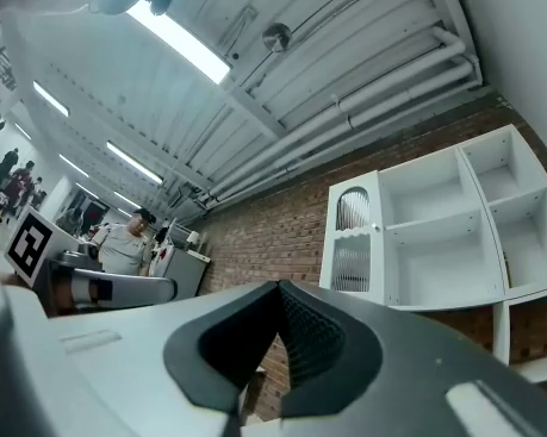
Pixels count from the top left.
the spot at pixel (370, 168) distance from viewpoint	1239 mm.
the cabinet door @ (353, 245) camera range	862 mm.
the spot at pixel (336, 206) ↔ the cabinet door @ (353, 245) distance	226 mm.
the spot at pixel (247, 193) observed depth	2672 mm.
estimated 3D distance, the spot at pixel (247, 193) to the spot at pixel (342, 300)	2659 mm.
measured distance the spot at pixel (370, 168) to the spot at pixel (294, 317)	1429 mm.
